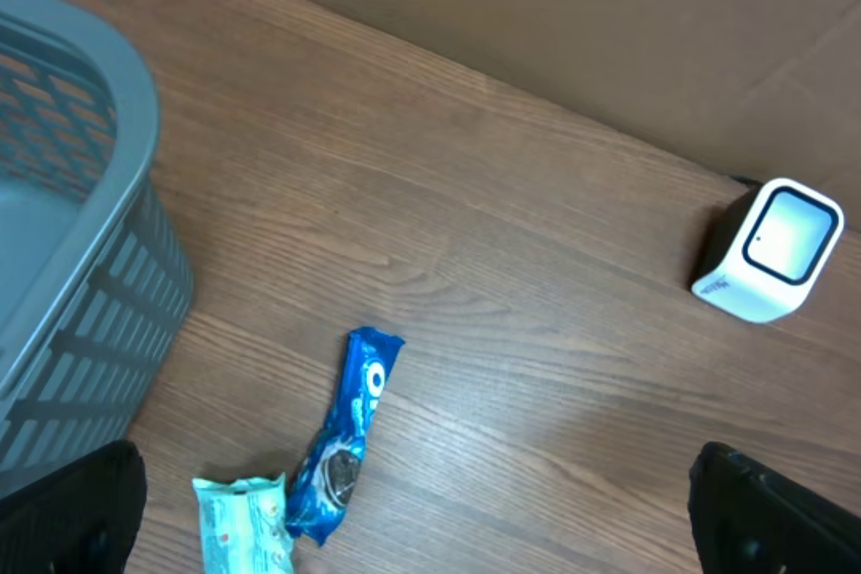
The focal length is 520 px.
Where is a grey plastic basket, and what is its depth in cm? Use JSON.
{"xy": [45, 273], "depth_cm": 21.6}
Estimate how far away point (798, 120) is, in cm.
51.0
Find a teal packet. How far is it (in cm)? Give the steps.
Position in the image: (246, 539)
Opposite edges: (202, 528), (285, 523)
Apparent size = sqrt((285 - 202)^2 + (528 - 523)^2) = 83 px
Physical size ≈ 6.6 cm
Distance = focal length * physical size / apparent size = 520 * 6.6 / 83 = 41.3 cm
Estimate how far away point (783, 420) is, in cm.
53.2
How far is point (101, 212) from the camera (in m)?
0.223
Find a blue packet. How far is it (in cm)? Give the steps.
Position in the image: (324, 483)
Opposite edges: (307, 533), (377, 331)
Apparent size = sqrt((377 - 307)^2 + (533 - 331)^2) = 214 px
Physical size ≈ 17.8 cm
Distance = focal length * physical size / apparent size = 520 * 17.8 / 214 = 43.3 cm
